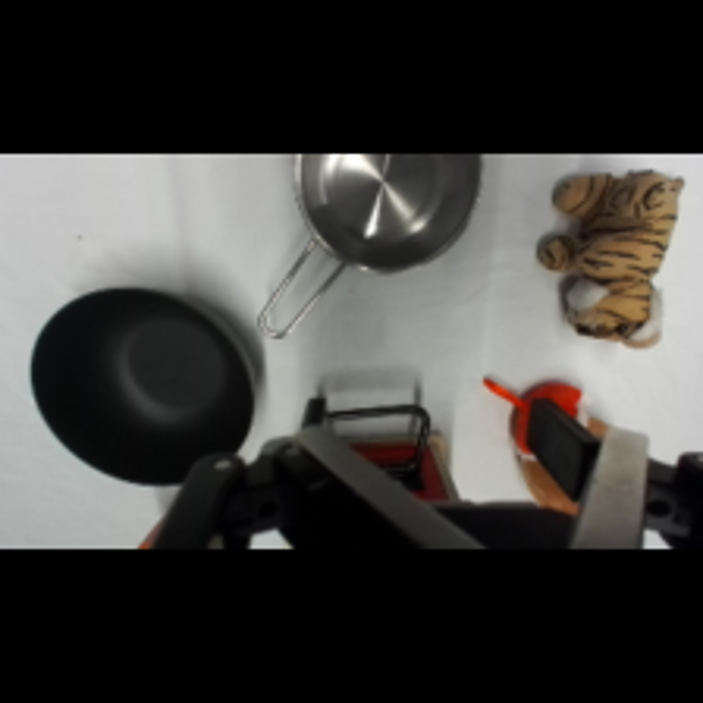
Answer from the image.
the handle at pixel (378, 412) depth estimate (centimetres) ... 33.6
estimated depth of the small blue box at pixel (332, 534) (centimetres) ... small blue box not found
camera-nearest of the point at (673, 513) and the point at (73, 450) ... point at (673, 513)
